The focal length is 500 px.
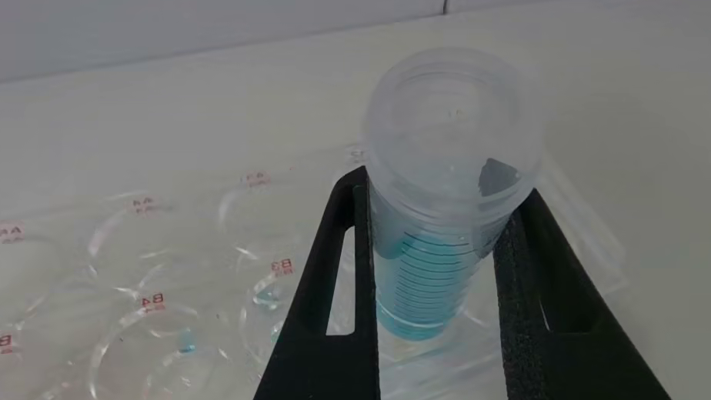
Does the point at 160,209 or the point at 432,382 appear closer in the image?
the point at 432,382

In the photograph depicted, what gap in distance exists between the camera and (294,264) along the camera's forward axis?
228 millimetres

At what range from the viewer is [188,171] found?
0.27 metres

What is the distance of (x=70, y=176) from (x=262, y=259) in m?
0.12

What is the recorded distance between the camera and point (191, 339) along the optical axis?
0.664 feet

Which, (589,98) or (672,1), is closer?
(589,98)

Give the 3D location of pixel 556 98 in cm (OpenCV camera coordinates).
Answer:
(13.1, -6.6, 31.2)

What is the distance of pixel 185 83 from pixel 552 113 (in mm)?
228

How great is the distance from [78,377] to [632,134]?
0.31 meters

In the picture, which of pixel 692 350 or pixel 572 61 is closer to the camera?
pixel 692 350

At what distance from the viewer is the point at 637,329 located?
0.699 feet

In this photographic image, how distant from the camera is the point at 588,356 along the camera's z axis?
2.80 inches

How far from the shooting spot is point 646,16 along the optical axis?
1.246ft

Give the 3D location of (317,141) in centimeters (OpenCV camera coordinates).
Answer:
(-2.1, -3.3, 28.2)

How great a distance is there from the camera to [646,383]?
0.218 feet

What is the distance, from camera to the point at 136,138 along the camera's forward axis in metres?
0.28

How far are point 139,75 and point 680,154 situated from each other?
1.096 feet

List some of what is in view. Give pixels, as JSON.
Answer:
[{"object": "clear tube rack", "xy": [133, 294]}]
